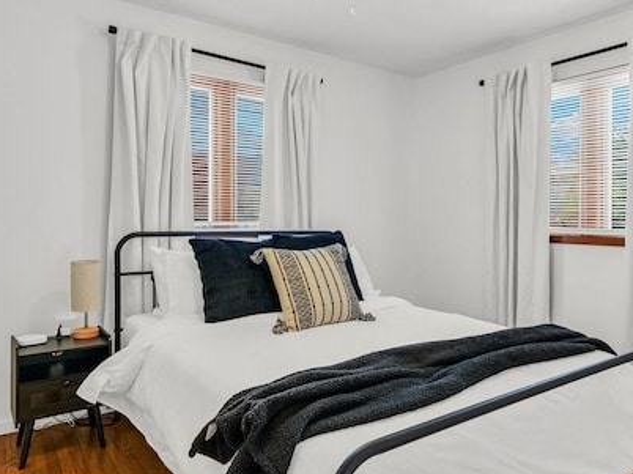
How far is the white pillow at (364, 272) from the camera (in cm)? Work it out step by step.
Edges: (352, 244), (369, 300)
Real size ≈ 38.8 cm
Size in pixels = √((369 − 352)² + (300 − 244)²) = 59 px
Focal length ≈ 500 px
Distance = focal length × real size ÷ size in pixels = 500 × 38.8 ÷ 59 = 328.8 cm
